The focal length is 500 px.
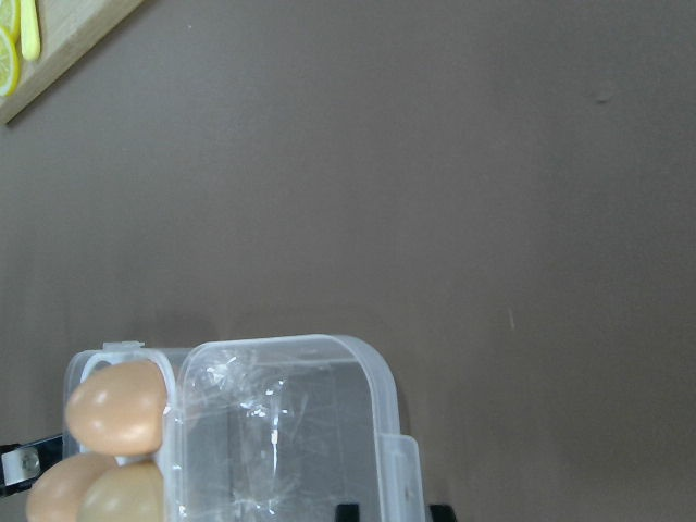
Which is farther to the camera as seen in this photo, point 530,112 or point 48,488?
point 48,488

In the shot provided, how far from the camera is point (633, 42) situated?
0.151 m

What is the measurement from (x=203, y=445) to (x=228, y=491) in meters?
0.025

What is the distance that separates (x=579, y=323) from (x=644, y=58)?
0.269ft

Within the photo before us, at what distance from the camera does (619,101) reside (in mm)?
153

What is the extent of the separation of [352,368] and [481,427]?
0.055 m

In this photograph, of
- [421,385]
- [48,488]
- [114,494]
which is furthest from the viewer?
[48,488]

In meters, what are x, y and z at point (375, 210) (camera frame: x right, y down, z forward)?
(0.011, -0.020, 0.206)

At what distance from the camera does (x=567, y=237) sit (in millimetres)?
160

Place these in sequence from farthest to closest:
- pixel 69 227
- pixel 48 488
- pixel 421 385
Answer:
pixel 69 227 > pixel 48 488 > pixel 421 385

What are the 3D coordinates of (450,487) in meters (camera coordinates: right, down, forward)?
(0.036, 0.081, 0.178)

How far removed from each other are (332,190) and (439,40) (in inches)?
2.91

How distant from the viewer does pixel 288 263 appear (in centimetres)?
23.5

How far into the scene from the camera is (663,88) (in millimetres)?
146

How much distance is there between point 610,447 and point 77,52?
16.47 inches

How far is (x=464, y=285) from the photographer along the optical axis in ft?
0.591

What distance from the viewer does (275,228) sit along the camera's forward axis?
242mm

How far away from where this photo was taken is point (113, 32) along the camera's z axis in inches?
14.04

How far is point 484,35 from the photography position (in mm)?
181

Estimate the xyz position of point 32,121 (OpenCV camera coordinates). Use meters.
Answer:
(-0.277, -0.121, 0.438)

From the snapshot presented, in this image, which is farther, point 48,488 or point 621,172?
point 48,488

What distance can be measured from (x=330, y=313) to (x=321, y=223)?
0.040 m
